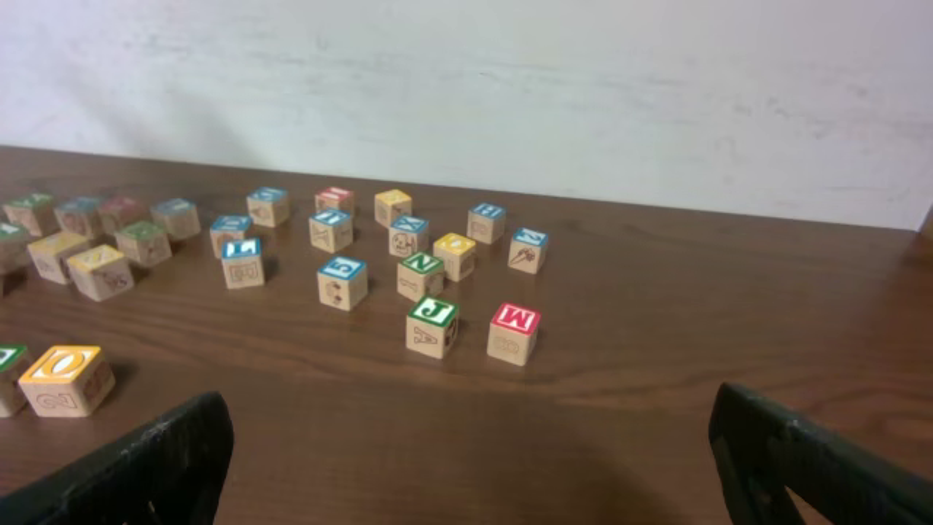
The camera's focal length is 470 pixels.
Operator: How far must the jaws travel forward to reach the level of the yellow block near x=63, y=362?
Options: 4.1 inches | 6.1 inches
Robot: 6.1 inches
Operator: How far must I translate sideways so my jaws align with the yellow block near x=63, y=362?
Options: right by 9.4 inches | left by 9.4 inches
Robot: left by 9.4 inches
